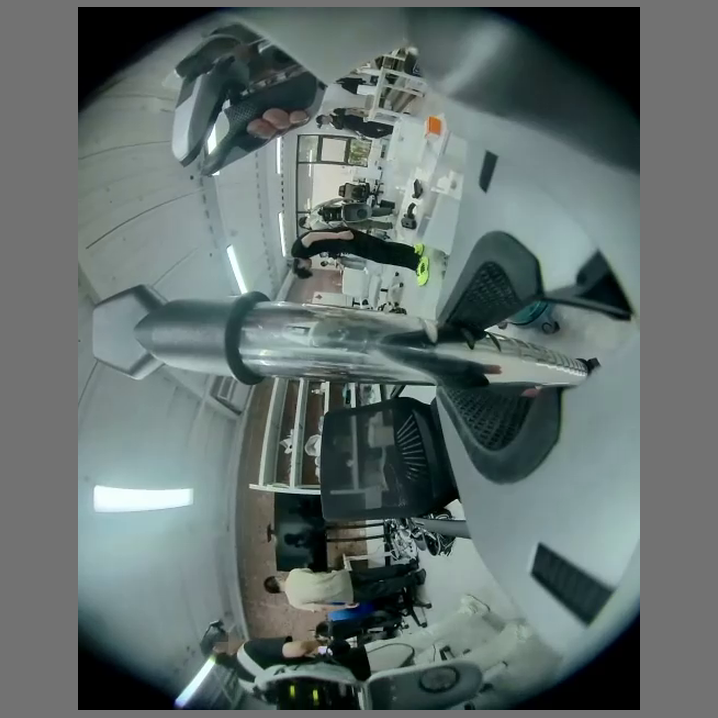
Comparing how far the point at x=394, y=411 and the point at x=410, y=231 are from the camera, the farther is the point at x=410, y=231.
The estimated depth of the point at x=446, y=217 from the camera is 1.00 meters.
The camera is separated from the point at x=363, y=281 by 2.65 meters.
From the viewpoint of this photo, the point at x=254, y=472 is 2.37 meters away.
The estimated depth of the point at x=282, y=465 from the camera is 2.53 meters.
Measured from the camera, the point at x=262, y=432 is 2.81 meters away.
